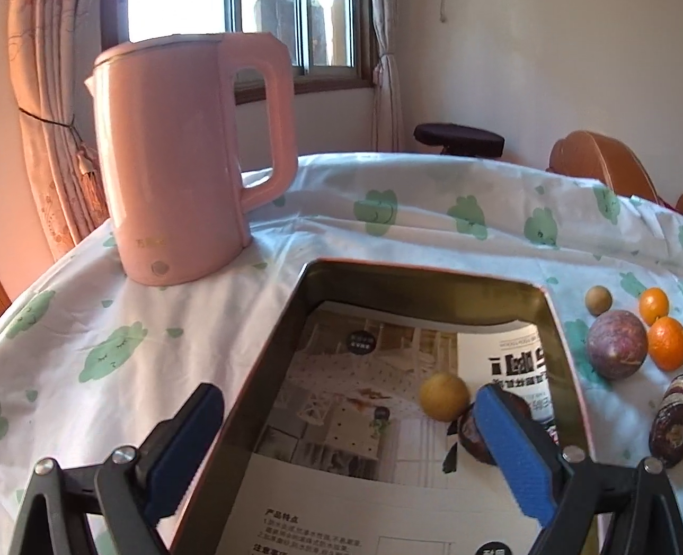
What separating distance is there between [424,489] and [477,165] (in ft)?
1.102

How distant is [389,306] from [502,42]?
8.223 ft

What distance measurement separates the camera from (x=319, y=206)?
1.098 feet

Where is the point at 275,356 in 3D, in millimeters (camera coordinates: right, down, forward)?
(-34, 40, 159)

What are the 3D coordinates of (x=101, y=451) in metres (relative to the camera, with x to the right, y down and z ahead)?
(-0.142, 0.098, 0.129)

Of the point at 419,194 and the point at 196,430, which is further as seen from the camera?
the point at 419,194

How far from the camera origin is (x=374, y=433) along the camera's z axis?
0.149 metres

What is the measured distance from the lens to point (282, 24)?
1262 mm

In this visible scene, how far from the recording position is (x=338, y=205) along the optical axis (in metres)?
0.329

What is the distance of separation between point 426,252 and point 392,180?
0.098m

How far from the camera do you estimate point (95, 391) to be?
165 mm

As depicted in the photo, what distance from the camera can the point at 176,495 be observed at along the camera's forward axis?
0.211 feet

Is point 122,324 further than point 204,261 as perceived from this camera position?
No

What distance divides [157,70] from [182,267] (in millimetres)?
168

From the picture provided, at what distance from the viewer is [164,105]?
197 mm

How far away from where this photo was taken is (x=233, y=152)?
0.872 ft

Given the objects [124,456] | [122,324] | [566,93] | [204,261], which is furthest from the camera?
[566,93]
